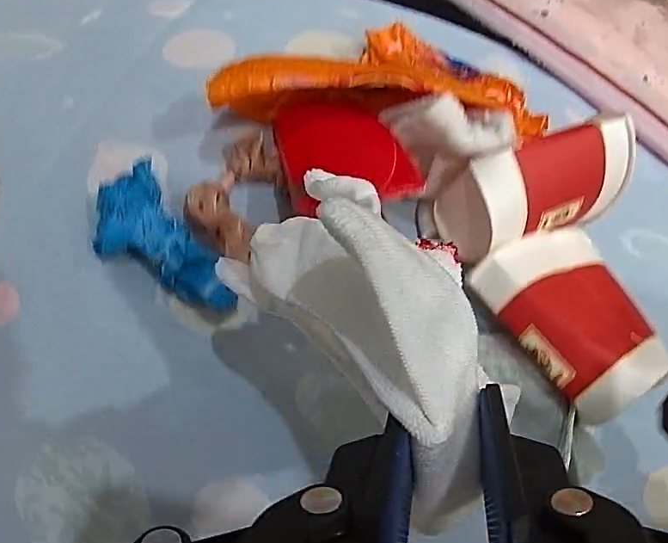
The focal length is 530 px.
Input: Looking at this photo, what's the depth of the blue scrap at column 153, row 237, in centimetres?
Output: 20.3 centimetres.
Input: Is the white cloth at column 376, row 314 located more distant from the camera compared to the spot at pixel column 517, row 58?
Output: Nope.
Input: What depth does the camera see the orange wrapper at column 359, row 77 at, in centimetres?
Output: 21.7 centimetres.
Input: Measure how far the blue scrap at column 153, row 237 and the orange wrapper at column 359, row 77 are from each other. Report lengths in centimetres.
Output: 10.8 centimetres.
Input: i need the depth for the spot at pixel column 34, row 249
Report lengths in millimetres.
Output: 210 millimetres.
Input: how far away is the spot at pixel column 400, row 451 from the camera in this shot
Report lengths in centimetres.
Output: 9.3 centimetres.
